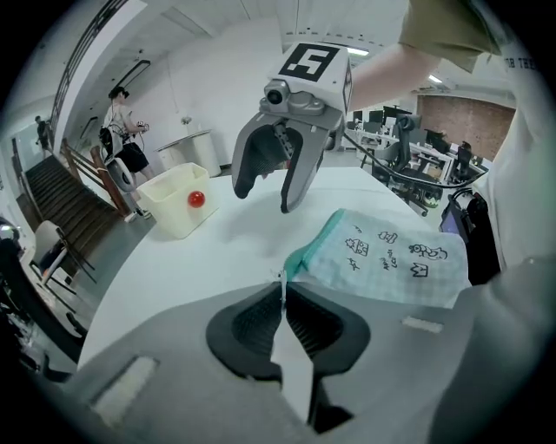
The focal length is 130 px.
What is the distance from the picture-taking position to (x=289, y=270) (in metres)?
0.138

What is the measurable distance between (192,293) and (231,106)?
2.492 m

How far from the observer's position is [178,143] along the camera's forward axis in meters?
1.722

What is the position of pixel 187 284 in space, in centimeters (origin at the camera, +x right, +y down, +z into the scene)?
(-12.2, 8.8, 14.0)

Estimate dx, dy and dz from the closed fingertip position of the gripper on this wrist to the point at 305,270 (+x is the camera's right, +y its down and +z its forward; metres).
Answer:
(0.019, 0.003, 0.022)

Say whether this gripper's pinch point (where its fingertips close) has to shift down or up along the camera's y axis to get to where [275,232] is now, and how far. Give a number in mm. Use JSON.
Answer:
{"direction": "up", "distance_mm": 30}

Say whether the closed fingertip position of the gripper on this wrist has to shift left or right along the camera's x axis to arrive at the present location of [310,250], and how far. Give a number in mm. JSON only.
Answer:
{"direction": "right", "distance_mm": 28}

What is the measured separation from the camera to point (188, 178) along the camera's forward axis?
241mm

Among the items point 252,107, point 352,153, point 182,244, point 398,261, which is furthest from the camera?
point 352,153

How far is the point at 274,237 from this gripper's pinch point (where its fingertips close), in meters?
0.090

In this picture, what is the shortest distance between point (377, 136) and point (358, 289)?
10.335ft

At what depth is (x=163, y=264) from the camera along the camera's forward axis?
0.164 metres

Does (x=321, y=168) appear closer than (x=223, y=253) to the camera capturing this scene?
No

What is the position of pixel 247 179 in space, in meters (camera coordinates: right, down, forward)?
(-0.038, -0.045, 0.146)

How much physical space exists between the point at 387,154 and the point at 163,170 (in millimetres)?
3366

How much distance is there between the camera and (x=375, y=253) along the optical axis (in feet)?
0.425

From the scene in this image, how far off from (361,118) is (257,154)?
3.486 meters

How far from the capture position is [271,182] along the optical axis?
35.7 cm

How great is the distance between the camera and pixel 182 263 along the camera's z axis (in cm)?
16.6

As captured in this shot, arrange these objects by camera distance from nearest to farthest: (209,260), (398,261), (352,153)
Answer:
(398,261) → (209,260) → (352,153)

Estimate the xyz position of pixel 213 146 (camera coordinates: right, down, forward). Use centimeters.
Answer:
(-109.6, -118.6, 186.5)

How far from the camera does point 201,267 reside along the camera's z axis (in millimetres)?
160

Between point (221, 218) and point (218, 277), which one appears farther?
point (221, 218)

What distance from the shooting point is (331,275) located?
4.58 inches

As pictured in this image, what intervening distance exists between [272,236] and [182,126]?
2817 mm

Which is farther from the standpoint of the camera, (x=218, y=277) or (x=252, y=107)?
(x=252, y=107)

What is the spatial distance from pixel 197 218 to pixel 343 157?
3580 mm
